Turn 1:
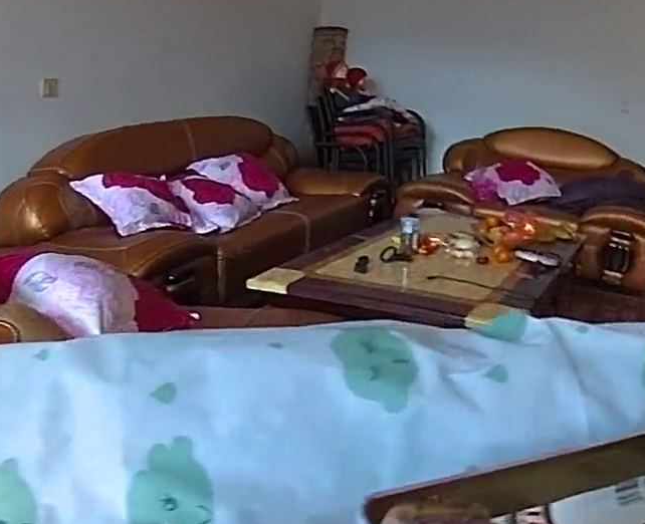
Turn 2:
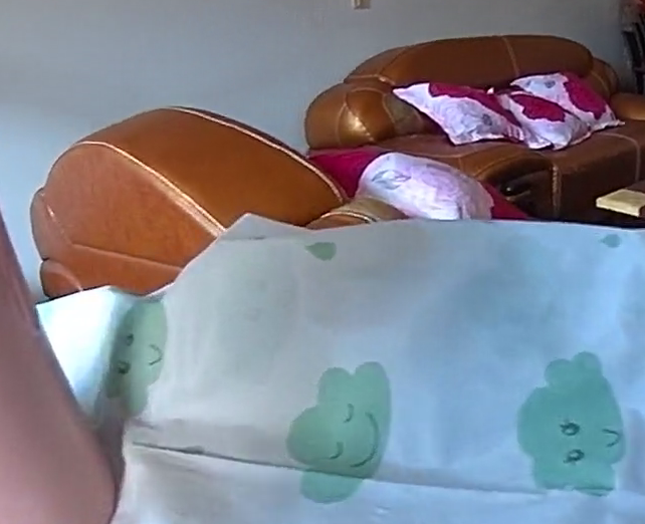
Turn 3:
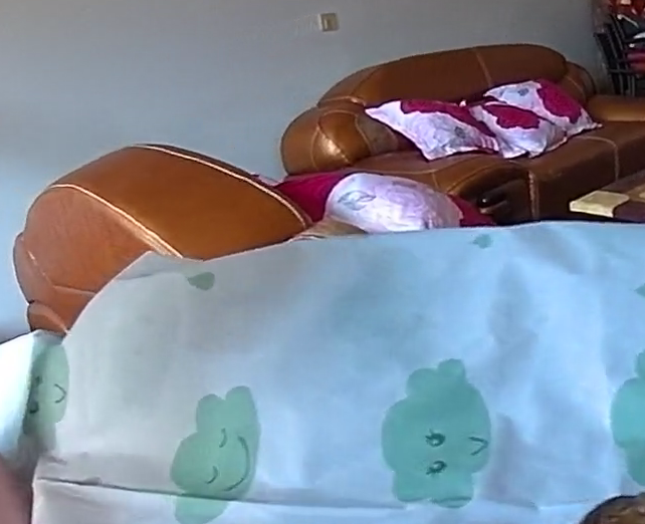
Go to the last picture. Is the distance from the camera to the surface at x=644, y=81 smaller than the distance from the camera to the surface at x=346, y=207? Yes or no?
no

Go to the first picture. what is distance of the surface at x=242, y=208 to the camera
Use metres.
~2.83 m

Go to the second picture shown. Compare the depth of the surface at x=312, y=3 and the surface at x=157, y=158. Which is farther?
the surface at x=312, y=3

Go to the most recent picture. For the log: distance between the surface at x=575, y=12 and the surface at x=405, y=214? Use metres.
~3.39 m

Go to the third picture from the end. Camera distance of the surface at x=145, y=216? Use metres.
~2.33 m

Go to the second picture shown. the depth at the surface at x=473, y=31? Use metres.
~3.11 m

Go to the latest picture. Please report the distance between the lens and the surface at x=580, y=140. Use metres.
~2.66 m

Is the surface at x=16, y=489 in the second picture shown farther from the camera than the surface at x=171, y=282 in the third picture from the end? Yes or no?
no

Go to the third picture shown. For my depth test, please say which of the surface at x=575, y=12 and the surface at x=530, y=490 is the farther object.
the surface at x=575, y=12

